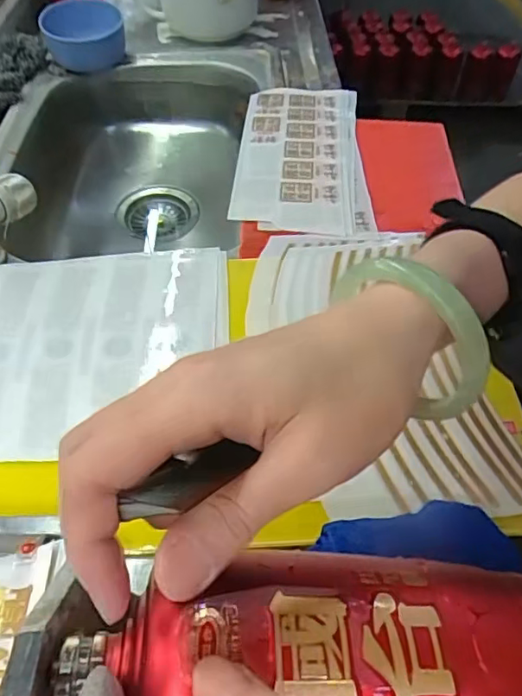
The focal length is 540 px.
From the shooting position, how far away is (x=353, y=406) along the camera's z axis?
175 millimetres

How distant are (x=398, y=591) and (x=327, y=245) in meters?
0.34

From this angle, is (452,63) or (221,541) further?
(452,63)

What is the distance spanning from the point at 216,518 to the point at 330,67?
2.375 feet

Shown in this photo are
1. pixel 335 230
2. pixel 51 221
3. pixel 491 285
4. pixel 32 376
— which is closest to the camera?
pixel 491 285

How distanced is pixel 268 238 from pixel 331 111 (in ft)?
0.84

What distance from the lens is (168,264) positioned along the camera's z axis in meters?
0.47

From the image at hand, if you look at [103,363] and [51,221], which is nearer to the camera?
[103,363]

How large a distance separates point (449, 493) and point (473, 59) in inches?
86.09

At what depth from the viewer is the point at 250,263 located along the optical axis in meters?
0.47

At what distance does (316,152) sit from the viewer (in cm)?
58.6

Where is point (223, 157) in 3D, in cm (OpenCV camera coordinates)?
(-5.0, -25.4, 70.9)

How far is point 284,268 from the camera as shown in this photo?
48.2 centimetres

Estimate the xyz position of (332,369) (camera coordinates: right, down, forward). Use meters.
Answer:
(0.023, 0.007, 0.176)

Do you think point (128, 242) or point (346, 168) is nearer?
point (346, 168)

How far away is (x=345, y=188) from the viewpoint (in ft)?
1.79

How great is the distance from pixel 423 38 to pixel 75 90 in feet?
6.12

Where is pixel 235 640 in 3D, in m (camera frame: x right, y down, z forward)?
(-0.008, 0.091, 0.174)

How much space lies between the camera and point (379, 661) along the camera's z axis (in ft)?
0.59

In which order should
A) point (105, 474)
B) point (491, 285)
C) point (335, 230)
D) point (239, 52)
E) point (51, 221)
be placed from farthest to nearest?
point (239, 52) → point (51, 221) → point (335, 230) → point (491, 285) → point (105, 474)

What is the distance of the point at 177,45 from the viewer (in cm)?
79.8

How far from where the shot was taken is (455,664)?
0.618 feet

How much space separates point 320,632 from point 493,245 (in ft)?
0.64
